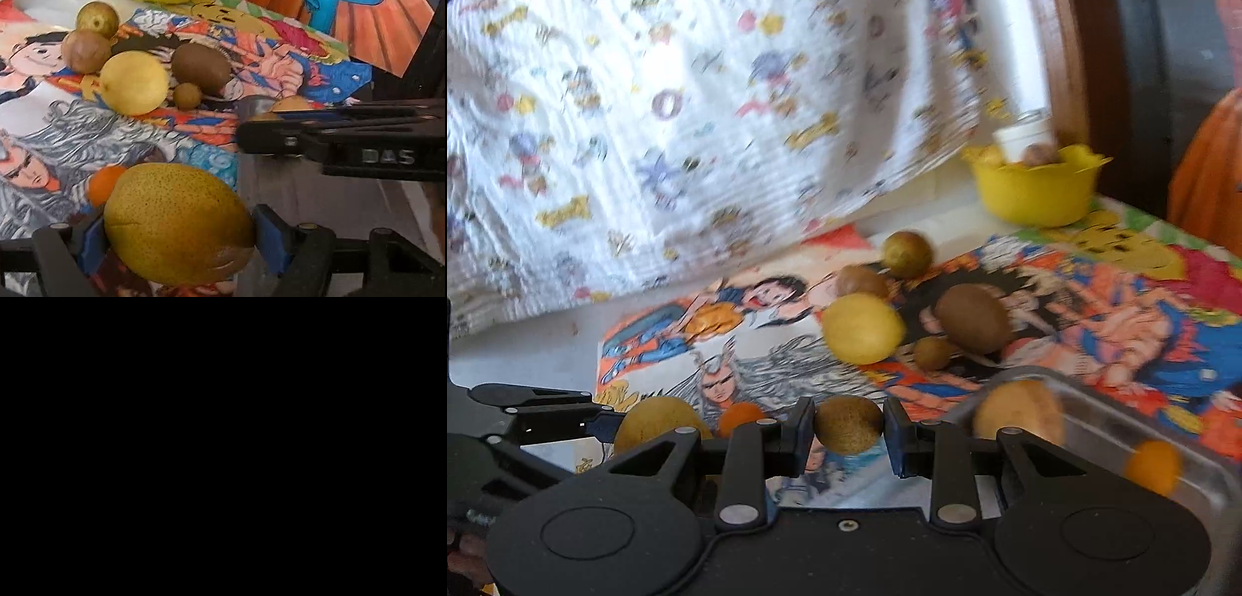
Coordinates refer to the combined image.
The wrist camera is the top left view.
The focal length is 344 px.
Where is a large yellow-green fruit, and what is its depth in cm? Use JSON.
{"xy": [177, 223], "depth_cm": 11.9}
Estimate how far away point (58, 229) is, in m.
0.099
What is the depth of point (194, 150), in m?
0.280
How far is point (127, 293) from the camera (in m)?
0.165
